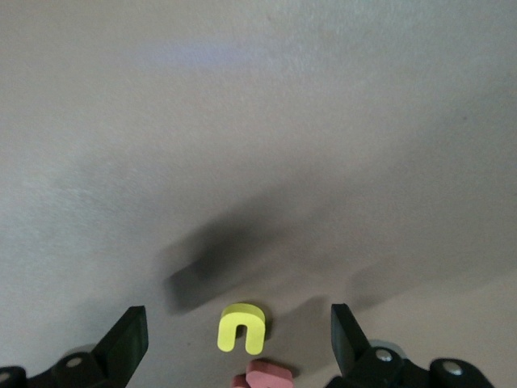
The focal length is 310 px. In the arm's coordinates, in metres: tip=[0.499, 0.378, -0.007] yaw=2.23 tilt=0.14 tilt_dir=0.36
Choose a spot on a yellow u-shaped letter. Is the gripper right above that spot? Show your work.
Yellow u-shaped letter: at (241, 318)
Where the gripper would land: (239, 309)
Error right in the picture ≈ 0.002 m
Error up in the picture ≈ 0.001 m
Picture right, in the arm's axes = (cos(yaw), sin(yaw)) = (cos(2.23), sin(2.23)) = (-0.612, 0.790)
Picture up, in the arm's axes = (-sin(yaw), cos(yaw)) = (-0.790, -0.612)
Move = error right * picture right + error up * picture up = 0.002 * (-0.612, 0.790) + 0.001 * (-0.790, -0.612) = (-0.002, 0.001) m
Goal = tip + move = (0.499, 0.378) + (-0.002, 0.001) = (0.497, 0.379) m
Length of the move = sqrt((-0.002)^2 + 0.001^2) = 0.002 m
Lined up (within 0.02 m)? 0.002 < 0.02, so yes
